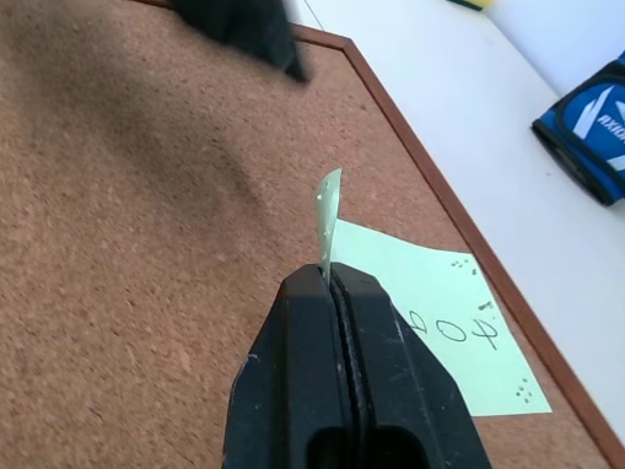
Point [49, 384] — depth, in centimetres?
Its depth is about 13.0cm.
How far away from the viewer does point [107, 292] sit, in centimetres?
15.5cm, roughly.
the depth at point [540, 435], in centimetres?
Looks like 22.4cm.
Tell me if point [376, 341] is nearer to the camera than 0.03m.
Nope
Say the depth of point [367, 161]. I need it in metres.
It's 0.288m away.
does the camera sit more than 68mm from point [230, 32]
Yep
